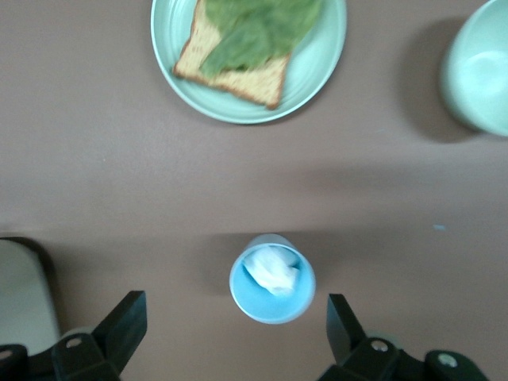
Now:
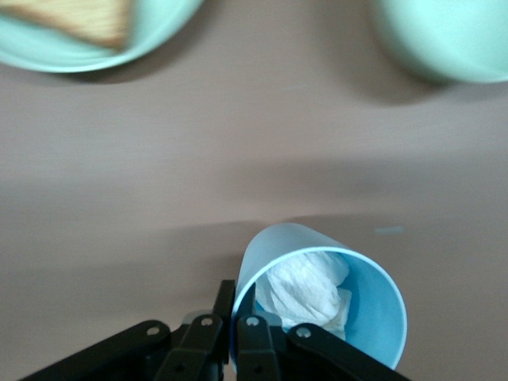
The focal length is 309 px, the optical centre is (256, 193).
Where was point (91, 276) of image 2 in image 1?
[241, 249]
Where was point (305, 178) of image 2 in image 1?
[383, 190]
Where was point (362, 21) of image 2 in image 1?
[426, 88]
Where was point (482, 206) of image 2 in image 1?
out of view
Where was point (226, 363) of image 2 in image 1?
on the gripper
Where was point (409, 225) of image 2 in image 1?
[452, 223]
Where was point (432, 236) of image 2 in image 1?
[468, 232]
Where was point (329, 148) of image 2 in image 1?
[399, 171]
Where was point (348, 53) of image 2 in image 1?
[415, 109]
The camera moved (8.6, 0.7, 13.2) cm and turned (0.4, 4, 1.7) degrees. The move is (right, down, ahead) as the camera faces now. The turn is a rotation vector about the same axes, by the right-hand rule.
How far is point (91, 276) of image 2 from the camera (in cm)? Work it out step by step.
Match in image 1: (241, 249)
Lens distortion: small
Without the rotation = (241, 249) rotated by (-0.4, -4, -1.7) degrees = (221, 252)
Parallax in x = 221 − 91 = 130 px
Pixels from centre = 221 − 256 = -35 px
Depth = (focal length × move right − pixels from centre × move ahead) ÷ parallax = (309 × 8.6 − (-35) × 13.2) ÷ 130 = (2657.4 − (-462)) ÷ 130 = 3119.4 ÷ 130 = 24.0 cm
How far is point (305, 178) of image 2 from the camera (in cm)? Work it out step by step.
Match in image 1: (383, 190)
Lens distortion: small
Without the rotation = (383, 190) rotated by (-0.4, -4, -1.7) degrees = (358, 189)
Parallax in x = 358 − 305 = 53 px
Pixels from centre = 358 − 256 = 102 px
Depth = (focal length × move right − pixels from centre × move ahead) ÷ parallax = (309 × 8.6 − 102 × 13.2) ÷ 53 = (2657.4 − 1346.4) ÷ 53 = 1311 ÷ 53 = 24.7 cm
